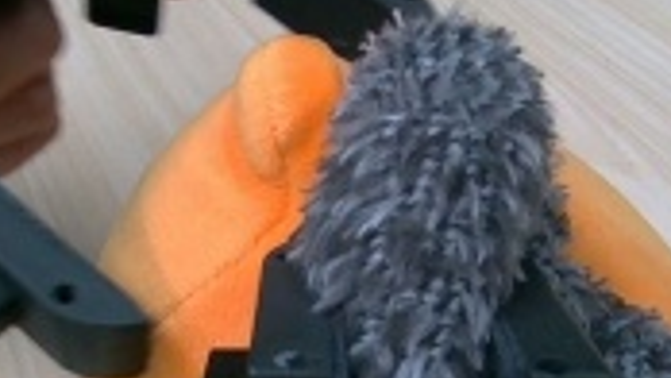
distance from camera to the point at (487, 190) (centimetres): 8.6
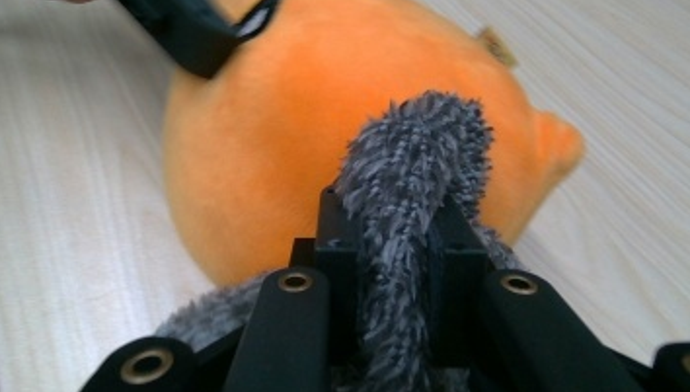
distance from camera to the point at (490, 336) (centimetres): 6.4
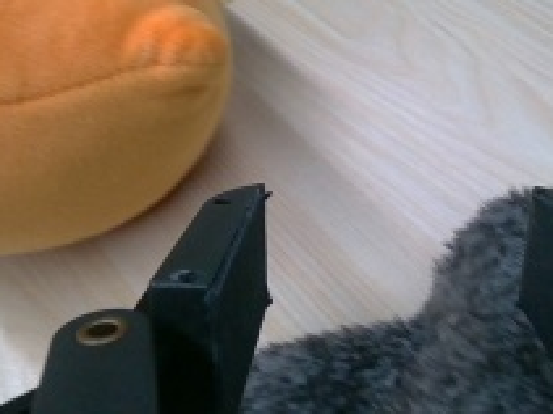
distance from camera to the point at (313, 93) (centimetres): 21.7
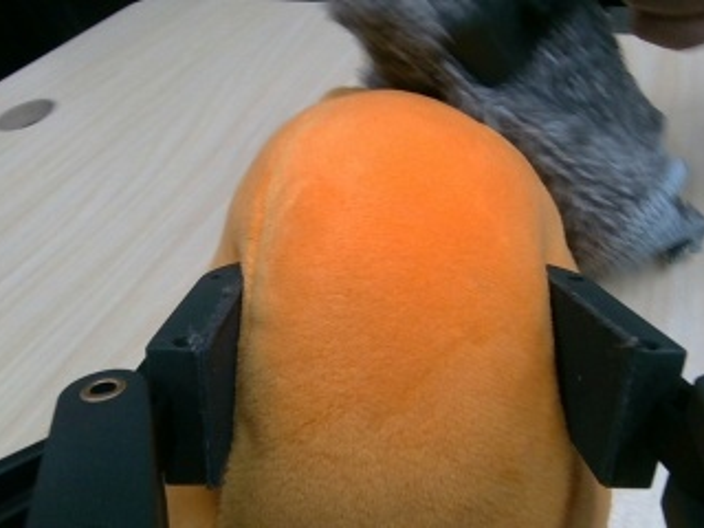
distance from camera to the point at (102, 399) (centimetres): 6.0
